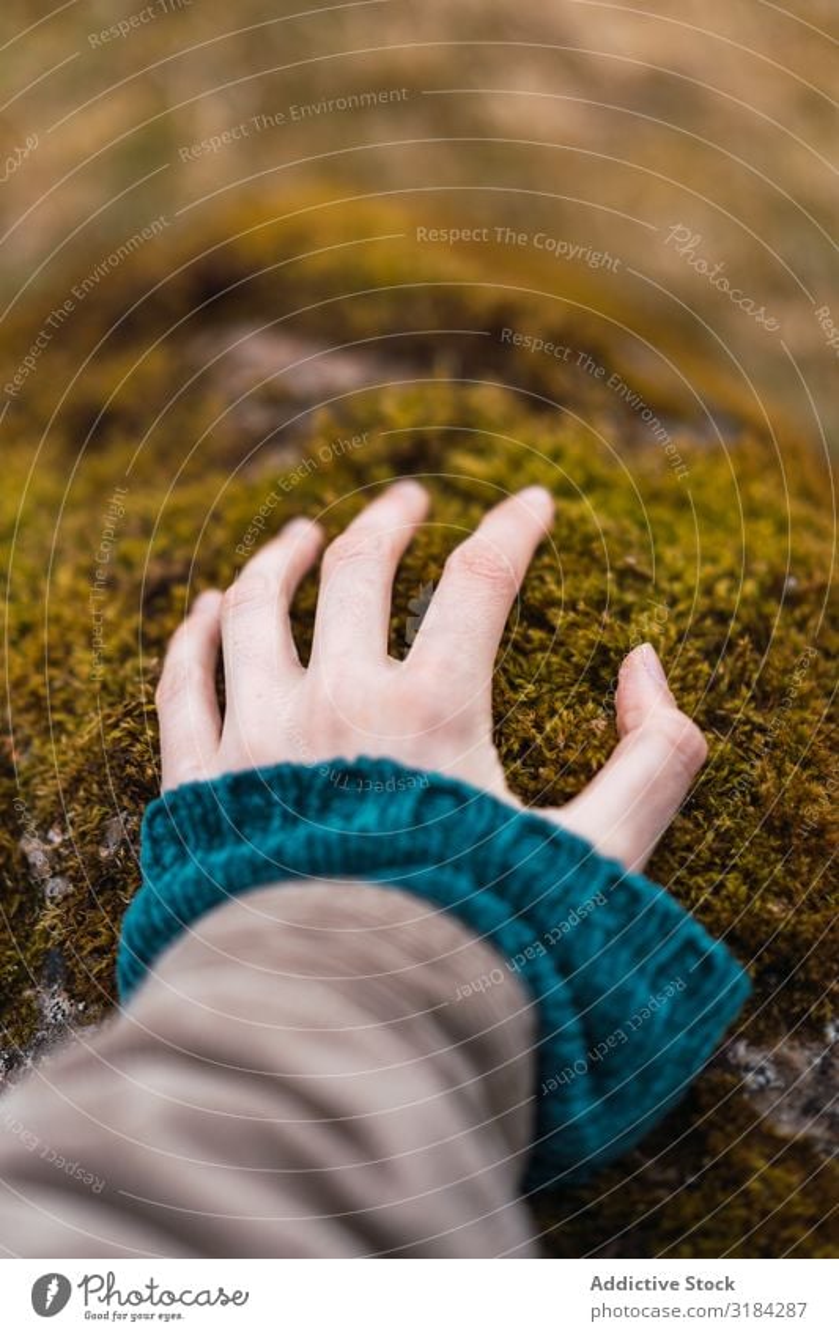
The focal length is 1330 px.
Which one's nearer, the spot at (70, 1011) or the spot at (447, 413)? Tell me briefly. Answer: That's the spot at (70, 1011).
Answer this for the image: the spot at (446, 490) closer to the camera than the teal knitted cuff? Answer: no
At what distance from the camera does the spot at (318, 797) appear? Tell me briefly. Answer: Approximately 0.295 m.
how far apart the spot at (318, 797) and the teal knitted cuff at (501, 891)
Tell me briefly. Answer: Roughly 0.047 m in a straight line.
